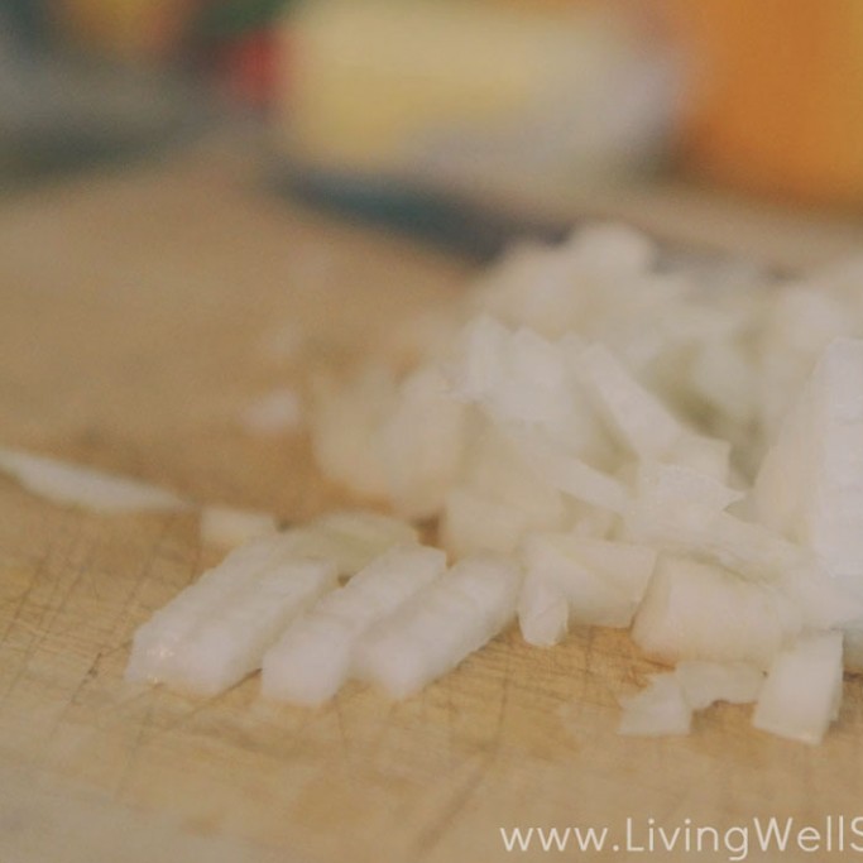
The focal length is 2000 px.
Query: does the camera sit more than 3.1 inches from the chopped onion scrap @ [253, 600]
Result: Yes.
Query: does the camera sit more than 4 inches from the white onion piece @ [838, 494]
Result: Yes.
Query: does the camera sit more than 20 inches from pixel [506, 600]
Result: No.
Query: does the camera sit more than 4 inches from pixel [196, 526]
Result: Yes.
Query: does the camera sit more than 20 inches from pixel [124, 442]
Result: No.
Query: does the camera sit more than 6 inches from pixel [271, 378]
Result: Yes.
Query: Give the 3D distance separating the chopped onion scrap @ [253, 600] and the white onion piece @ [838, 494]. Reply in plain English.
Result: The estimated distance from the white onion piece @ [838, 494] to the chopped onion scrap @ [253, 600] is 2.3 inches.
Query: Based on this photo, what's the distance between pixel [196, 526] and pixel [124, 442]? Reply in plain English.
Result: distance from pixel [196, 526] to pixel [124, 442] is roughly 1.0 inches
